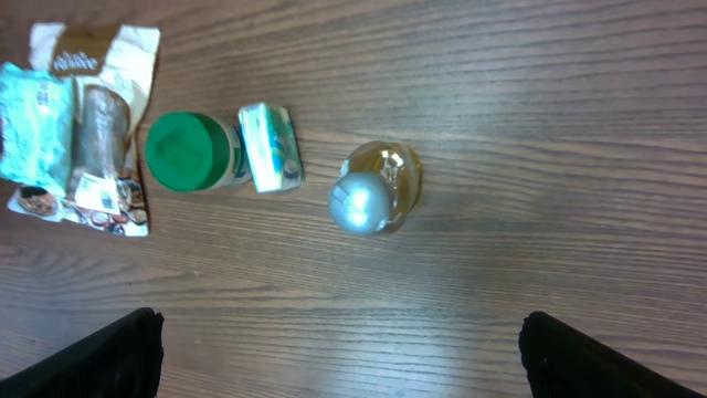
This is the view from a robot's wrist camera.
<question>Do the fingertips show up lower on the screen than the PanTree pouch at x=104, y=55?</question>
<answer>yes</answer>
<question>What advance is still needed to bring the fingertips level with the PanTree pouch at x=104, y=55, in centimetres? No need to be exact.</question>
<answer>~32 cm</answer>
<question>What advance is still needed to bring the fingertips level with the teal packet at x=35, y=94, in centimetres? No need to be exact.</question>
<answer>~30 cm</answer>
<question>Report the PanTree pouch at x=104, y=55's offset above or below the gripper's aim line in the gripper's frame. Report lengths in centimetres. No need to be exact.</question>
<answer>up by 5 cm</answer>
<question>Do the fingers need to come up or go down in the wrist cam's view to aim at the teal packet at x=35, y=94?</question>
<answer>up</answer>
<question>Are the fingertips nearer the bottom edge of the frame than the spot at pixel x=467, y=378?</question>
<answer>no</answer>
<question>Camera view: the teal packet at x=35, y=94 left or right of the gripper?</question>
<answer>left</answer>
